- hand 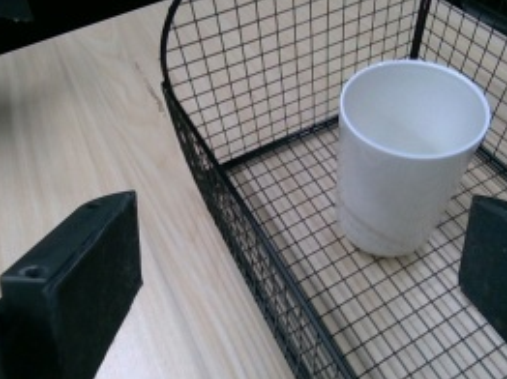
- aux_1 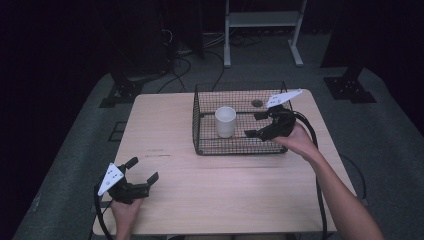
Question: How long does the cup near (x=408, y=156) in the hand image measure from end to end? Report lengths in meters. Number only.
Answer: 0.114

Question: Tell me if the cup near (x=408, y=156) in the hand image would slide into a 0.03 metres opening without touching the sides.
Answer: No

